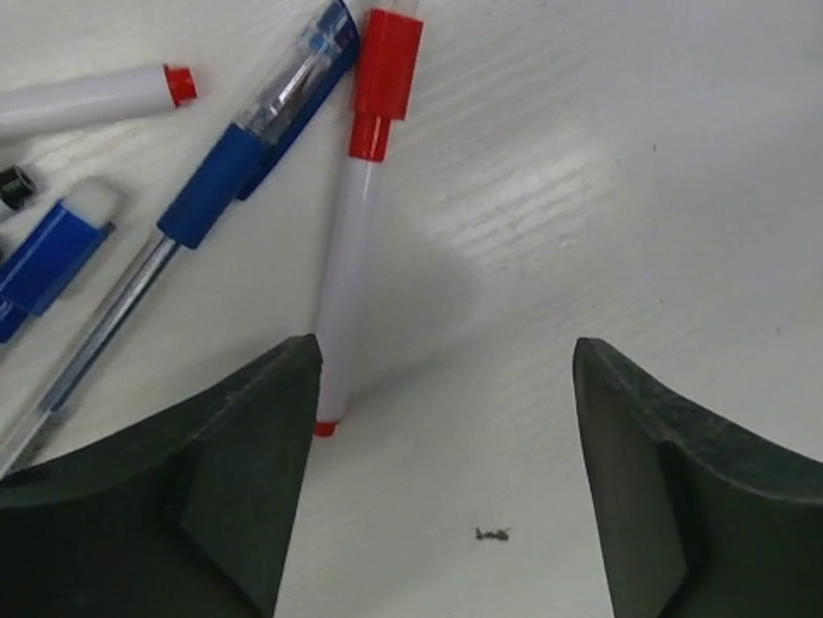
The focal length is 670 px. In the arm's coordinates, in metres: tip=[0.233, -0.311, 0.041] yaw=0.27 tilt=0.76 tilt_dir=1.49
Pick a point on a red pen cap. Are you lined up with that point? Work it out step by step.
Red pen cap: at (385, 74)
Where the gripper would land if lowered vertically: (415, 318)
Error right in the image ≈ -0.009 m
Error up in the image ≈ 0.062 m
Image right, in the arm's axes = (cos(yaw), sin(yaw)) = (cos(0.27), sin(0.27)) = (0.964, 0.267)
Image up, in the arm's axes = (-sin(yaw), cos(yaw)) = (-0.267, 0.964)
Move = error right × image right + error up × image up = -0.009 × (0.964, 0.267) + 0.062 × (-0.267, 0.964) = (-0.025, 0.057) m
Goal = tip + move = (0.233, -0.311) + (-0.025, 0.057) = (0.208, -0.254) m
Distance to move = √((-0.025)² + 0.057²) = 0.062 m
Lined up (within 0.02 m)? 0.062 ≥ 0.02, so no
